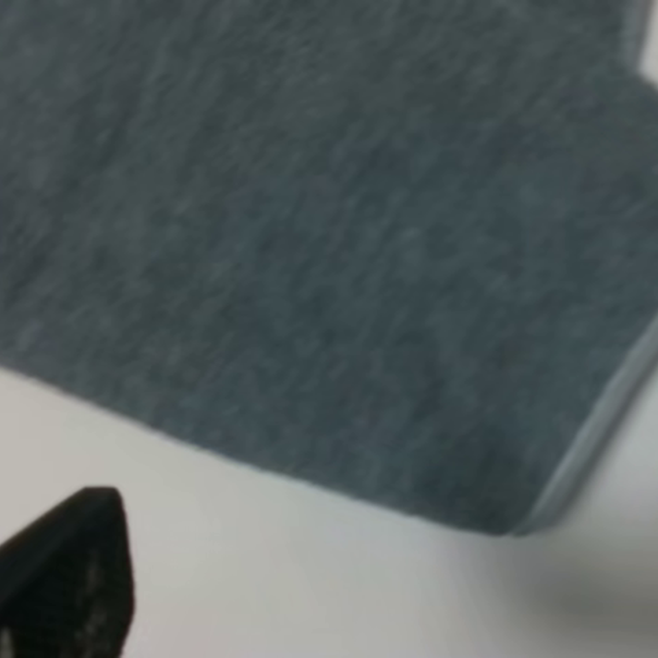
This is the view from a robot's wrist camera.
how far is the pale grey hem near [573, 469] away from the gripper tips
A) 30.6 cm B) 15.3 cm C) 61.1 cm D) 7.7 cm
B
